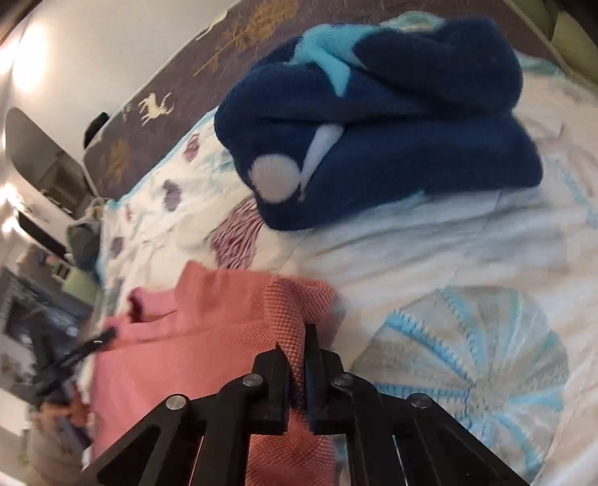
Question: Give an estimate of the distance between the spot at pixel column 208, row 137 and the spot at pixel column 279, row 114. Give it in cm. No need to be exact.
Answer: That's roughly 54 cm.

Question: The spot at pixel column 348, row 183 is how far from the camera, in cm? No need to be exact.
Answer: Roughly 13 cm from the viewpoint.

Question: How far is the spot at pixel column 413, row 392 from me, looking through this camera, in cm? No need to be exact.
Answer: Estimated at 8 cm.

